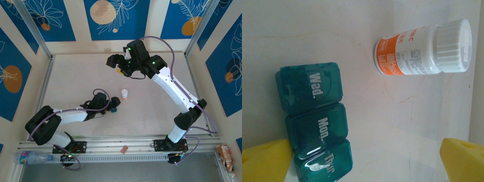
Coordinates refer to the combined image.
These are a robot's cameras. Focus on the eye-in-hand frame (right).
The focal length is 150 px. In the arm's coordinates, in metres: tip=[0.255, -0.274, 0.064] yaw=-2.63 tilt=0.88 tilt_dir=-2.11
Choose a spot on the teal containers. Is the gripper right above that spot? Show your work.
Teal containers: pixel (315, 125)
Where the gripper would land: (341, 136)
Gap right in the picture ≈ -0.020 m
Gap up in the picture ≈ 0.013 m
Picture right, in the arm's axes = (cos(yaw), sin(yaw)) = (cos(-2.63), sin(-2.63)) = (-0.872, -0.490)
Picture up, in the arm's axes = (-sin(yaw), cos(yaw)) = (0.490, -0.872)
Move = gap right · picture right + gap up · picture up = -0.020 · (-0.872, -0.490) + 0.013 · (0.490, -0.872) = (0.024, -0.002) m
New position = tip + move = (0.255, -0.274) + (0.024, -0.002) = (0.279, -0.276) m
Distance to move = √(0.024² + (-0.002)²) = 0.024 m
Lined up (within 0.02 m)? 0.024 ≥ 0.02, so no
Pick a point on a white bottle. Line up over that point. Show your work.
White bottle: pixel (419, 49)
Where the gripper would land: (341, 136)
Gap right in the picture ≈ 0.056 m
Gap up in the picture ≈ 0.066 m
Picture right, in the arm's axes = (cos(yaw), sin(yaw)) = (cos(-2.63), sin(-2.63)) = (-0.872, -0.490)
Picture up, in the arm's axes = (-sin(yaw), cos(yaw)) = (0.490, -0.872)
Move = gap right · picture right + gap up · picture up = 0.056 · (-0.872, -0.490) + 0.066 · (0.490, -0.872) = (-0.016, -0.085) m
New position = tip + move = (0.255, -0.274) + (-0.016, -0.085) = (0.239, -0.359) m
Distance to move = √((-0.016)² + (-0.085)²) = 0.086 m
Already lined up (within 0.02 m)? 0.086 ≥ 0.02, so no
